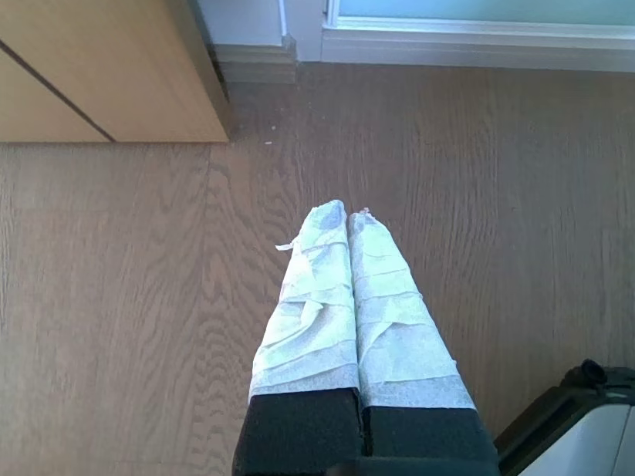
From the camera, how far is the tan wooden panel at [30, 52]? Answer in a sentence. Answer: The estimated depth of the tan wooden panel at [30, 52] from the camera is 0.437 m.
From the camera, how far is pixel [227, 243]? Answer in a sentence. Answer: The estimated depth of pixel [227, 243] from the camera is 0.670 m.
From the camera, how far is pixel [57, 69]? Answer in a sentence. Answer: The estimated depth of pixel [57, 69] from the camera is 0.466 m.
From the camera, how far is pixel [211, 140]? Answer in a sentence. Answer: The estimated depth of pixel [211, 140] from the camera is 0.669 m.
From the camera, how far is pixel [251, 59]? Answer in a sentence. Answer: The estimated depth of pixel [251, 59] from the camera is 0.653 m.
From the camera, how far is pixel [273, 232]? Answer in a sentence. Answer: The estimated depth of pixel [273, 232] from the camera is 0.676 m.
